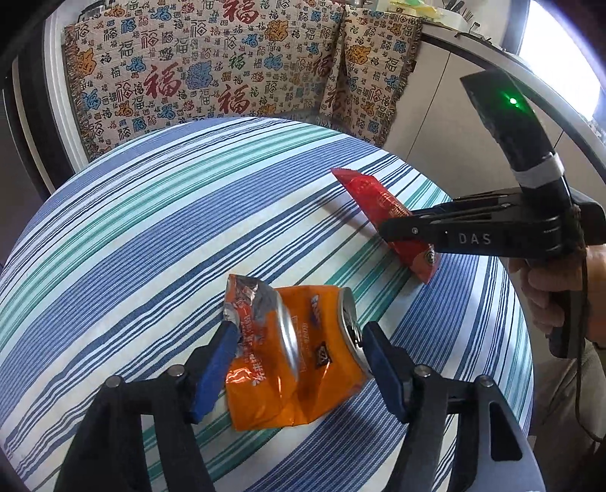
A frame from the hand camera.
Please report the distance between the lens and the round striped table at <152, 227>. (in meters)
Approximately 0.191 m.
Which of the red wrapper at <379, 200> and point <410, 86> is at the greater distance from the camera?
The farther one is point <410, 86>.
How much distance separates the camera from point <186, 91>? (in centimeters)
The depth is 52.2 cm.
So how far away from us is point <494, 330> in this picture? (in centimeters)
That's 19.2 cm.
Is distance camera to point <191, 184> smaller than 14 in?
Yep
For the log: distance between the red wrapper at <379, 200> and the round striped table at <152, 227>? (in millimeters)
It comes to 213 mm.
